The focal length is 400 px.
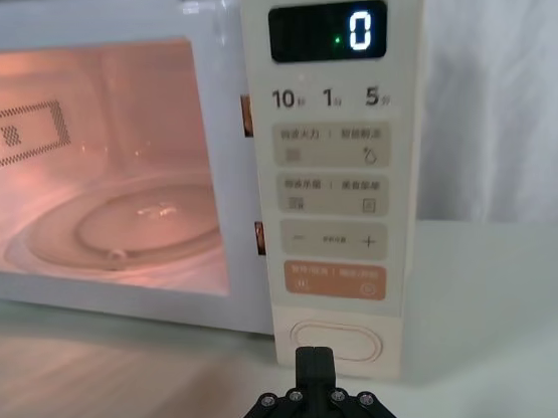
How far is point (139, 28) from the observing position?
199 millimetres

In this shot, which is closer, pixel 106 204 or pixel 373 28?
pixel 373 28

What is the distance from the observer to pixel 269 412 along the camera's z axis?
0.434 feet

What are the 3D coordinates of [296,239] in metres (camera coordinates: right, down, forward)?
(0.010, 0.017, 0.222)

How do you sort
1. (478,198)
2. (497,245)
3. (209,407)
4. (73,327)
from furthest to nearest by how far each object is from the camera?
1. (478,198)
2. (497,245)
3. (73,327)
4. (209,407)

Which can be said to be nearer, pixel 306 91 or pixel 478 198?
pixel 306 91

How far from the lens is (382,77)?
17.7cm

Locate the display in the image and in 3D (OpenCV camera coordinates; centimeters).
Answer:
(328, 30), at (2.2, -7.8, 17.5)

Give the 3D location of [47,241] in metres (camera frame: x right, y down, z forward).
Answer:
(-0.226, 0.032, 0.392)

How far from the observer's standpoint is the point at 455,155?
1.713 feet

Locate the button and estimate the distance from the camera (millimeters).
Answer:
(336,340), 244 millimeters

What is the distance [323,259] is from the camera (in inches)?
8.76

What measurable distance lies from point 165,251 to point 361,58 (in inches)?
9.86

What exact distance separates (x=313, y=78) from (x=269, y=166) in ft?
0.162

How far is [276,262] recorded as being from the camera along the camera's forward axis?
23.2 cm

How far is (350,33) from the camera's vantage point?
17.3cm

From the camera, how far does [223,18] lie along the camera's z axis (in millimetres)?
186

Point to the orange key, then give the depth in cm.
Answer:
(334, 278), 22.6 cm

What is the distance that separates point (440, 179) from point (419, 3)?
16.33 inches

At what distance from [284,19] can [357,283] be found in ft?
0.463
